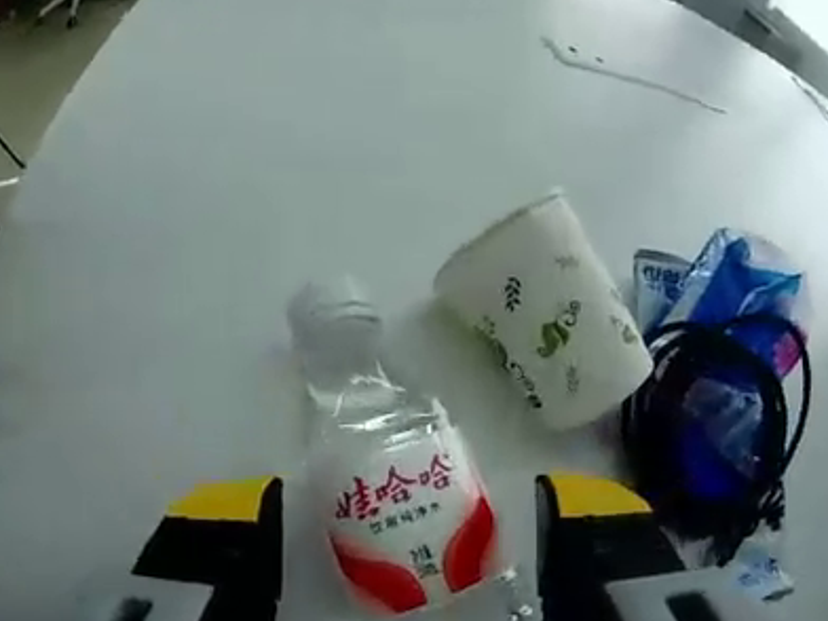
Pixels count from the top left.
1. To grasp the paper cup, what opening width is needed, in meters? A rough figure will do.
0.05
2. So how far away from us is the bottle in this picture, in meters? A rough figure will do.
0.11
